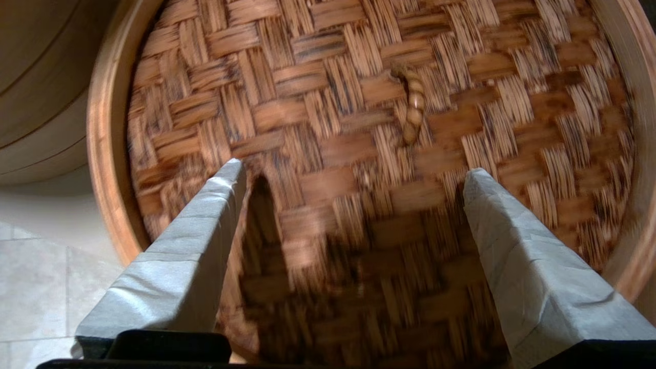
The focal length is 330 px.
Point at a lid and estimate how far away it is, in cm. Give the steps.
Location: (317, 92)
Endpoints: (134, 184), (634, 184)
Size in pixels = 634 − 134 = 500 px
Actual size ≈ 23.5 cm
Depth = focal length × actual size / size in pixels = 330 × 23.5 / 500 = 15.5 cm
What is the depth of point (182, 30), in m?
0.161
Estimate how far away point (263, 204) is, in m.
0.153
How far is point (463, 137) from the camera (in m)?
0.155
